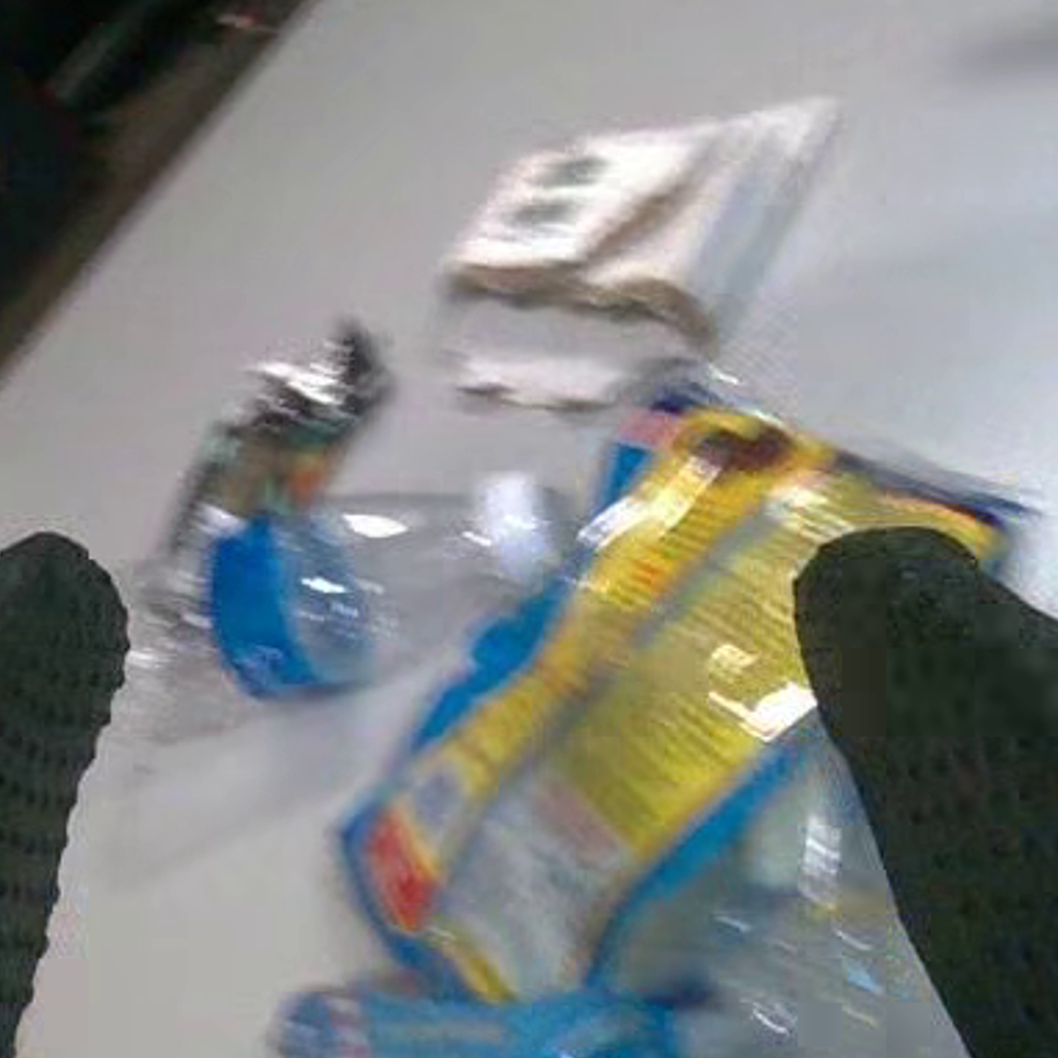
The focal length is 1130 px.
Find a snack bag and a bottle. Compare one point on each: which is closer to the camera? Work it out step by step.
Snack bag: at (605, 779), depth ≈ 20.3 cm
Bottle: at (328, 596), depth ≈ 29.7 cm
Depths: 20.3 < 29.7
Closer to the camera: snack bag
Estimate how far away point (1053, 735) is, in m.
0.06
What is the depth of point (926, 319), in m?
0.27
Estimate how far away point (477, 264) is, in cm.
36.0
